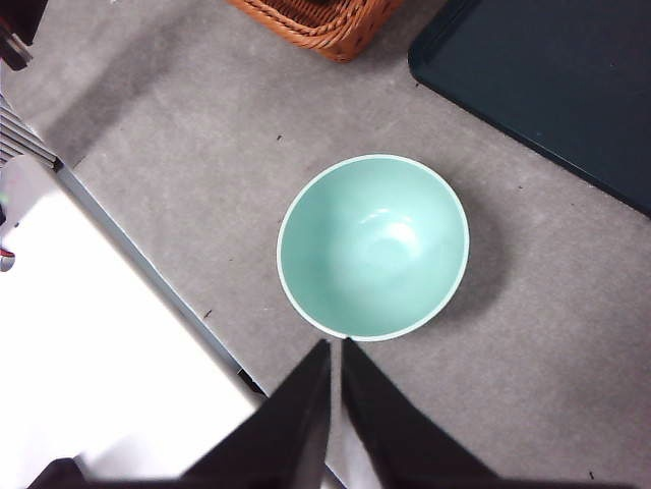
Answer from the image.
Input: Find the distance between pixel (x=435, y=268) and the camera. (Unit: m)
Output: 0.305 m
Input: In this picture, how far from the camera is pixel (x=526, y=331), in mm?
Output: 291 mm
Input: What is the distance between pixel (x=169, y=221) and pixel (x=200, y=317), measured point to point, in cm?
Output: 9.4 cm
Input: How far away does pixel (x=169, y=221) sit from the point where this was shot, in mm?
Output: 399 mm
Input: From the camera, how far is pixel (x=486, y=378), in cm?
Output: 28.9 cm
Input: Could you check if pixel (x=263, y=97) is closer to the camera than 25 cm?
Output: No
